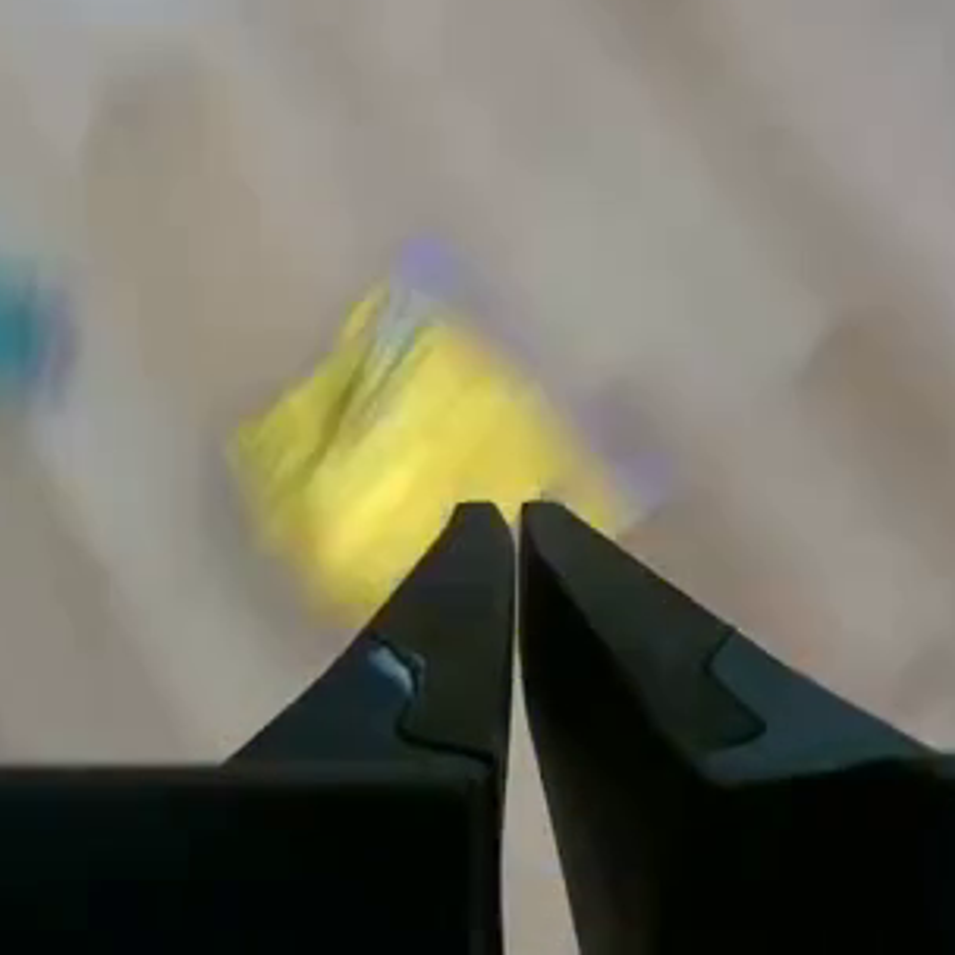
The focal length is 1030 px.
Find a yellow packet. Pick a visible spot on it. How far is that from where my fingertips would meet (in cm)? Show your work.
Where the fingertips would meet: pixel (536, 558), depth: about 10.9 cm
Yellow packet: pixel (416, 425), depth: about 23.7 cm
Ahead = object depth - fingertip depth = 23.7 - 10.9 = 12.8 cm
Right of the fingertips: about -1.5 cm
Down from the fingertips: about -0.9 cm
Straight-line distance = sqrt(ahead^2 + right^2 + down^2) = sqrt(12.8^2 + (-1.5)^2 + (-0.9)^2) = 12.9 cm
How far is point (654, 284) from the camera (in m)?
0.234
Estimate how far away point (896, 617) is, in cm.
22.2
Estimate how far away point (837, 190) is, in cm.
22.9
